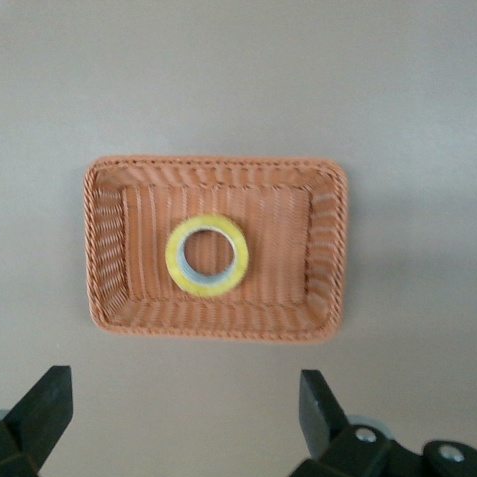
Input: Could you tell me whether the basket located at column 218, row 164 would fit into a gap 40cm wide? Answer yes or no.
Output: yes
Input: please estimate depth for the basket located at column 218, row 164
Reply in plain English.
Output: It's about 50.2cm away.
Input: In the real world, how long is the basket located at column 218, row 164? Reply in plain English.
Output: Estimated 34.6cm.
